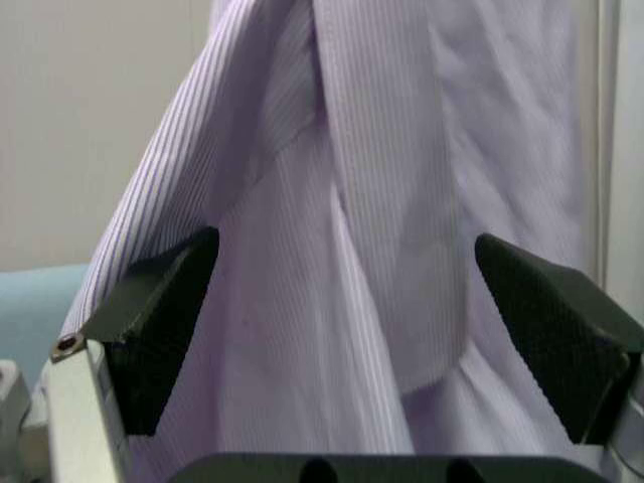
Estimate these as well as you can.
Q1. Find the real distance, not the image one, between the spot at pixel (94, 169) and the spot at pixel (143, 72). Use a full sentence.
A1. The real-world distance between the spot at pixel (94, 169) and the spot at pixel (143, 72) is approximately 159 mm.

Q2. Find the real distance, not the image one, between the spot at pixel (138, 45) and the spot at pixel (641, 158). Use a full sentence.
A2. The real-world distance between the spot at pixel (138, 45) and the spot at pixel (641, 158) is approximately 1074 mm.

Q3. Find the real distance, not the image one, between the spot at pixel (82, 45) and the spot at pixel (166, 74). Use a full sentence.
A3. The real-world distance between the spot at pixel (82, 45) and the spot at pixel (166, 74) is approximately 136 mm.

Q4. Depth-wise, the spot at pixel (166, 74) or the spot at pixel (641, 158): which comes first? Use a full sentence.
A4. For the spot at pixel (166, 74) versus the spot at pixel (641, 158), closer to the camera is the spot at pixel (166, 74).

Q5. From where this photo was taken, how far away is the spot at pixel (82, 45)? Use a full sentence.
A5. The distance from the camera to the spot at pixel (82, 45) is 560 mm.

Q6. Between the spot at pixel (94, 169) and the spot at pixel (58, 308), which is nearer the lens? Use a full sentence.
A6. For the spot at pixel (58, 308) versus the spot at pixel (94, 169), closer to the camera is the spot at pixel (58, 308).

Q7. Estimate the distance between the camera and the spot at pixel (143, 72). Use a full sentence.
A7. The spot at pixel (143, 72) is at a depth of 595 mm.

